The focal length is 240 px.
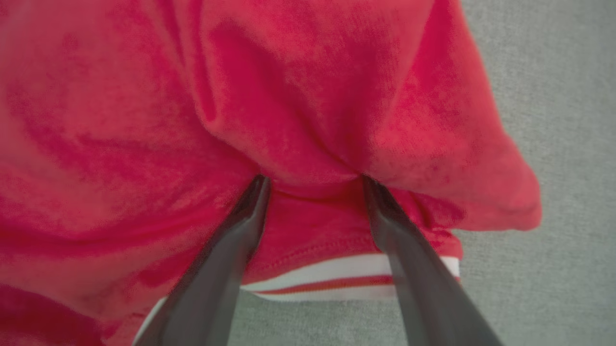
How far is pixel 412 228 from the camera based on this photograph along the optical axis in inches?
2.96

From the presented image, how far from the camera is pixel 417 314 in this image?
5.9cm

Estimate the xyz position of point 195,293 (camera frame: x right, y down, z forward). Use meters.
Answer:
(-0.029, 0.033, 0.059)

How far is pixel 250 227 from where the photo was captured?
79 mm

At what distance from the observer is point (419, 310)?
0.06 m

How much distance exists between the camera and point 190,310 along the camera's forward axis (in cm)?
5.6

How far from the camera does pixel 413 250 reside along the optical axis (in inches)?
2.74

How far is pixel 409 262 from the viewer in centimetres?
6.8

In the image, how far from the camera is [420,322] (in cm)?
5.7

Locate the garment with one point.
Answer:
[308,95]
